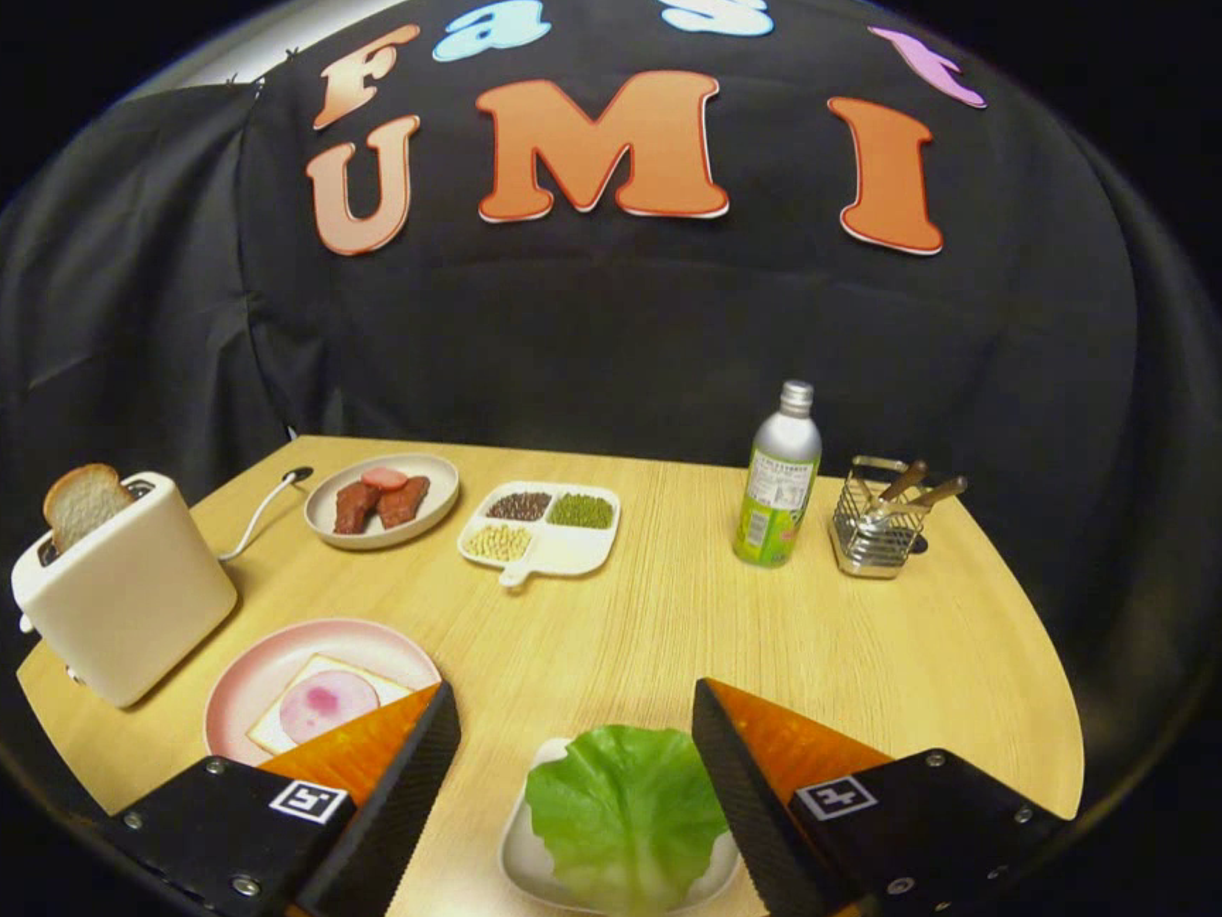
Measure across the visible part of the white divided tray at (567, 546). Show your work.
True size: about 16.8 cm
Edge pixels: (462, 529), (613, 542)
Size in pixels = sqrt((613 - 462)^2 + (542 - 529)^2) = 152 px
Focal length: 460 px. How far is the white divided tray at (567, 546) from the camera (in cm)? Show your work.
Depth = focal length * true size / size in pixels = 460 * 16.8 / 152 = 50.8 cm
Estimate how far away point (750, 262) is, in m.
0.525
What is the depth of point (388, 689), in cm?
29.6
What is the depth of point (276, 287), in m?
0.847
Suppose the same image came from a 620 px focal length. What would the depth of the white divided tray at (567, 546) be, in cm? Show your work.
Depth = focal length * true size / size in pixels = 620 * 16.8 / 152 = 68.5 cm
